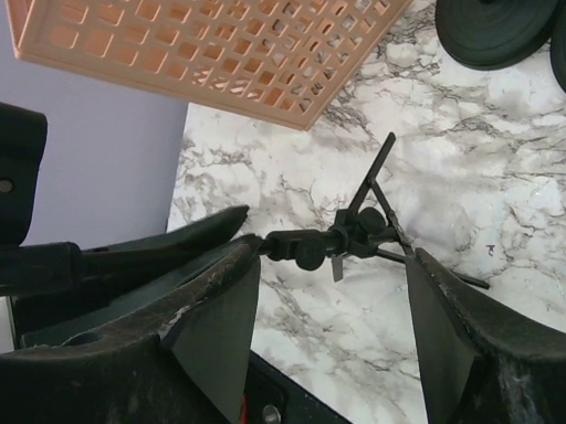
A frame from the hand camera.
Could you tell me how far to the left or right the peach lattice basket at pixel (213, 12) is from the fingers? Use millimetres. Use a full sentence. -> Taken left-right from the claw, the peach lattice basket at pixel (213, 12) is located 97 millimetres to the left.
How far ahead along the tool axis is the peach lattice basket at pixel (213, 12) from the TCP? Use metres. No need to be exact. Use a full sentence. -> Moving straight along its axis, the tool tip reaches the level of the peach lattice basket at pixel (213, 12) after 0.25 metres.
